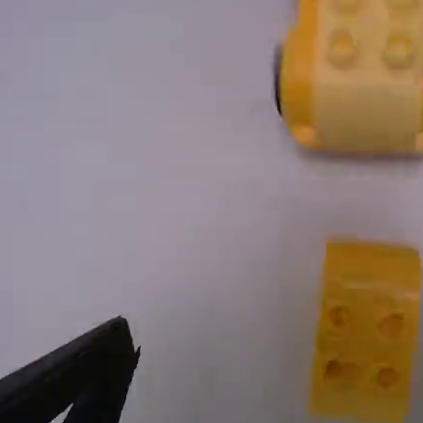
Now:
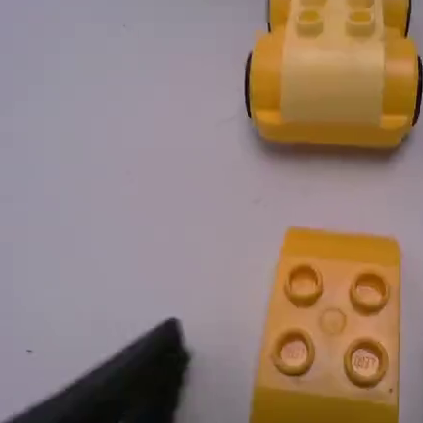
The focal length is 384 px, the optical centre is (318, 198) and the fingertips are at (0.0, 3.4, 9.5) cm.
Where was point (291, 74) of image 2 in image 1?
[324, 105]
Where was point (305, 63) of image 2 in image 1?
[340, 95]
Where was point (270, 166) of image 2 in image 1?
[303, 164]
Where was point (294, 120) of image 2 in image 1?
[328, 141]
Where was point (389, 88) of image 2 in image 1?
out of view
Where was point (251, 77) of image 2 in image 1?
[281, 85]
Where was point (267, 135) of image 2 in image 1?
[300, 142]
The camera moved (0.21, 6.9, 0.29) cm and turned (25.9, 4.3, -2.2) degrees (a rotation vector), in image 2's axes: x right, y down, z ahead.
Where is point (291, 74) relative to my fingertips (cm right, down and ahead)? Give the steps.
Same point in image 1: (324, 105)
Lens distortion: small
Corrected for the turn = (324, 105) rotated by (-25.9, -4.3, 2.2) degrees = (295, 281)
Shift in y = 281 - 74 = 207 px
Pixels from centre = 281 - 198 = 83 px
Depth = (focal length * move down - pixels from centre * move ahead) / shift = (384 * 6.9 - 83 * 0.29) / 207 = (2649.6 - 24.07) / 207 = 2625.53 / 207 = 12.7 cm
Right of the camera = (x - centre x) * depth / focal length = (291 - 318) * 12.7 / 384 = -0.9 cm
Down from the camera = (y - centre y) * depth / focal length = (74 - 198) * 12.7 / 384 = -4.1 cm
Offset = (right, down, depth) - fingertips = (-0.9, -4.1, 12.7) - (0.0, 3.4, 9.5) = (-0.9, -7.5, 3.2) cm
Between the fingers? no
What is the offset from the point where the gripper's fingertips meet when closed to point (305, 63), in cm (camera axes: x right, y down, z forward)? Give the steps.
Same point in image 1: (340, 95)
Lens distortion: small
Corrected for the turn = (340, 95) rotated by (-25.9, -4.3, 2.2) degrees = (311, 272)
Shift in y = 272 - 63 = 209 px
Pixels from centre = 272 - 198 = 74 px
Depth = (focal length * move down - pixels from centre * move ahead) / shift = (384 * 6.9 - 74 * 0.29) / 209 = (2649.6 - 21.46) / 209 = 2628.14 / 209 = 12.6 cm
Right of the camera = (x - centre x) * depth / focal length = (305 - 318) * 12.6 / 384 = -0.4 cm
Down from the camera = (y - centre y) * depth / focal length = (63 - 198) * 12.6 / 384 = -4.4 cm
Offset = (right, down, depth) - fingertips = (-0.4, -4.4, 12.6) - (0.0, 3.4, 9.5) = (-0.4, -7.8, 3.1) cm
Between the fingers? no
